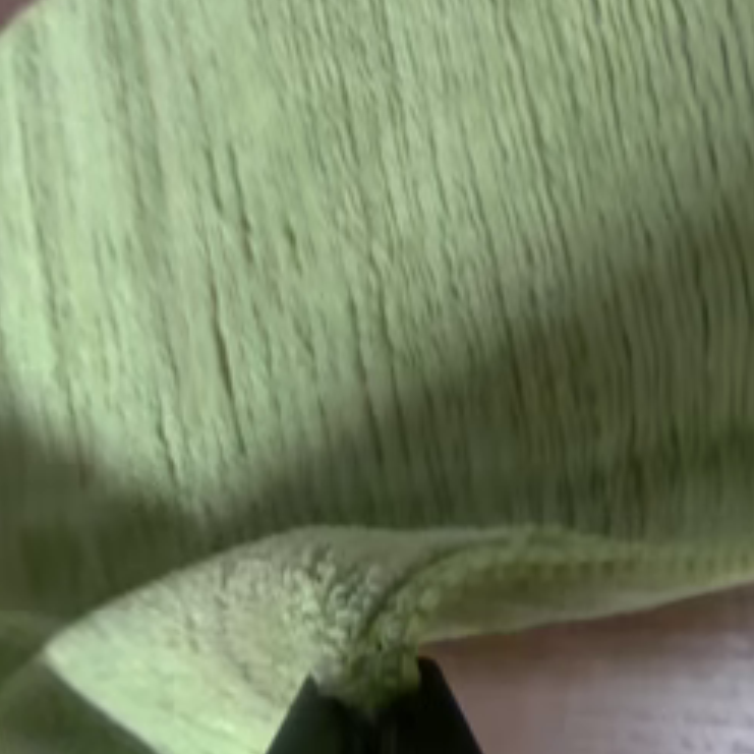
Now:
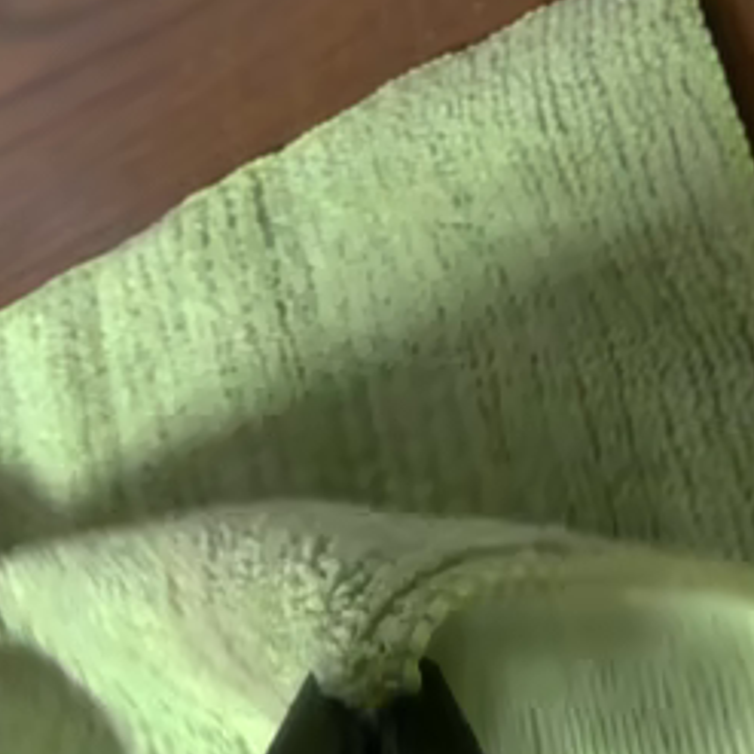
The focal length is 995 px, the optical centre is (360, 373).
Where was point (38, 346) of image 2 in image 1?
[77, 23]
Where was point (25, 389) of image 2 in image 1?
[66, 68]
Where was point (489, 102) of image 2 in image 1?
out of view
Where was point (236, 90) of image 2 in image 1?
out of view
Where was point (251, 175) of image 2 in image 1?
out of view
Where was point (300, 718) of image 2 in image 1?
on the gripper
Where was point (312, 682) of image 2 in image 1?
on the gripper
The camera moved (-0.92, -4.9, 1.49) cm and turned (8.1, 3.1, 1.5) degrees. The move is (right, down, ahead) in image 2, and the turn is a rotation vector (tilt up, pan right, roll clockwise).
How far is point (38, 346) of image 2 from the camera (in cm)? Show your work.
Match in image 1: (77, 23)
Lens distortion: small
Corrected for the turn = (77, 23) rotated by (-8.1, -3.1, -1.5) degrees = (23, 178)
Disparity in y = 178 - 346 = -168 px
Pixels from centre = 178 - 373 = -195 px
Depth = (focal length · move down - pixels from centre · move ahead) / disparity = (995 · (-4.9) - (-195) · 1.49) / (-168) = (-4875.5 - (-290.55)) / (-168) = -4584.95 / (-168) = 27.3 cm
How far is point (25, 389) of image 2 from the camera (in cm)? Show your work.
Match in image 1: (66, 68)
Lens distortion: small
Corrected for the turn = (66, 68) rotated by (-8.1, -3.1, -1.5) degrees = (11, 221)
Disparity in y = 221 - 389 = -168 px
Pixels from centre = 221 - 373 = -152 px
Depth = (focal length · move down - pixels from centre · move ahead) / disparity = (995 · (-4.9) - (-152) · 1.49) / (-168) = (-4875.5 - (-226.48)) / (-168) = -4649.02 / (-168) = 27.7 cm
